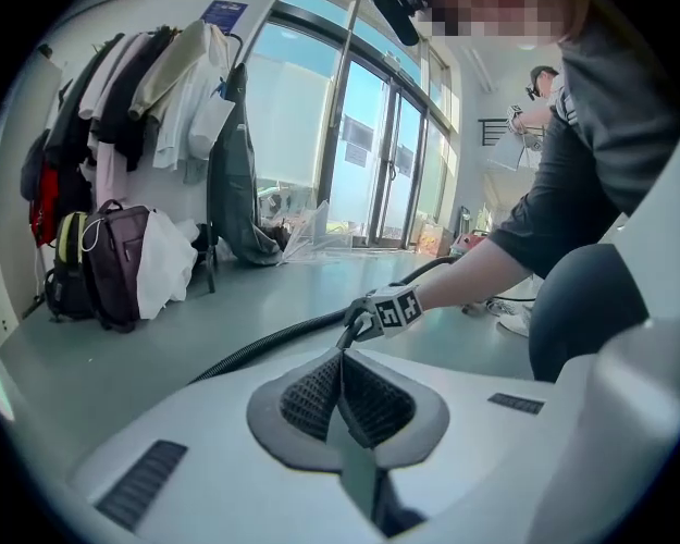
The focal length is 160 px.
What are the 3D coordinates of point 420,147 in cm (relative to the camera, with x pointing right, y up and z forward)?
(127.5, 199.1, 207.6)

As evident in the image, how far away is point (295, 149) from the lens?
1319mm

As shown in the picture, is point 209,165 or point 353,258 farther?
point 353,258

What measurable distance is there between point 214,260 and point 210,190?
0.47 meters

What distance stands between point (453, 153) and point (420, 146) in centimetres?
104.4

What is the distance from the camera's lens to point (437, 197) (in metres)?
2.75

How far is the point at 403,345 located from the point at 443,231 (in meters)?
2.49

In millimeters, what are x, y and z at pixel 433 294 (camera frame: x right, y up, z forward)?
(187, -45, 300)

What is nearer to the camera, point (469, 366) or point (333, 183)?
point (469, 366)

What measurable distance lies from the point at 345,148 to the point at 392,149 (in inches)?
30.33

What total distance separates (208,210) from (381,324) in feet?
3.24

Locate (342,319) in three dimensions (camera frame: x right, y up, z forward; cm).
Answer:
(0.8, -18.7, 63.4)

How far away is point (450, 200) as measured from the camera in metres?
2.65

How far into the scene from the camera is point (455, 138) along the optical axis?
228.6cm

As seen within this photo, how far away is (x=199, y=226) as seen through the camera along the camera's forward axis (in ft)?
2.47

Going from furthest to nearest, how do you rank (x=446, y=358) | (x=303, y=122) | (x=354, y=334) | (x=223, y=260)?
(x=303, y=122) > (x=223, y=260) > (x=446, y=358) > (x=354, y=334)

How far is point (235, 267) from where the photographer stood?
98.6cm

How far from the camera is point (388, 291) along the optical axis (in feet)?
0.98

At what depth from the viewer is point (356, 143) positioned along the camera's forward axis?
5.115 feet

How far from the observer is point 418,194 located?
7.738 ft

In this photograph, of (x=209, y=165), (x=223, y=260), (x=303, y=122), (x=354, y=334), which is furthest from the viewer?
(x=303, y=122)

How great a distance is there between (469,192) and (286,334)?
438.3cm

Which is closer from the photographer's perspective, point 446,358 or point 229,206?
point 446,358
